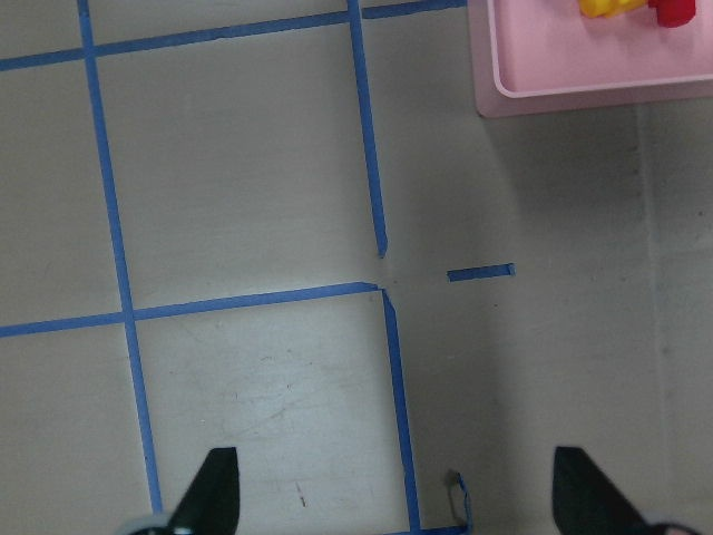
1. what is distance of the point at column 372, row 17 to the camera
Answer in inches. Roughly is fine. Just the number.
18
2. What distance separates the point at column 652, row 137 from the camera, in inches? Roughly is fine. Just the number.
18
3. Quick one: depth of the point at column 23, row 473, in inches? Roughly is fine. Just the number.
19
